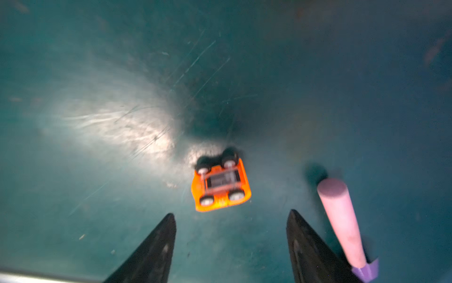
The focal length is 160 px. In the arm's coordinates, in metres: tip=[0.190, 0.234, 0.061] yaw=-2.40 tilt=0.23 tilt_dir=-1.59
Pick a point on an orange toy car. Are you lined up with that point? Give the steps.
Orange toy car: at (220, 186)
Where the gripper would land: (220, 193)
Error right in the image ≈ 0.001 m
Error up in the image ≈ 0.004 m
Image right, in the arm's axes = (cos(yaw), sin(yaw)) = (cos(-2.40), sin(-2.40)) = (-0.737, -0.675)
Image up, in the arm's axes = (-sin(yaw), cos(yaw)) = (0.675, -0.737)
Move = error right · image right + error up · image up = 0.001 · (-0.737, -0.675) + 0.004 · (0.675, -0.737) = (0.002, -0.004) m
Target = tip + move = (0.190, 0.234) + (0.002, -0.004) = (0.192, 0.230) m
Length of the move = √(0.002² + (-0.004)²) = 0.004 m
Lined up (within 0.02 m)? 0.004 < 0.02, so yes
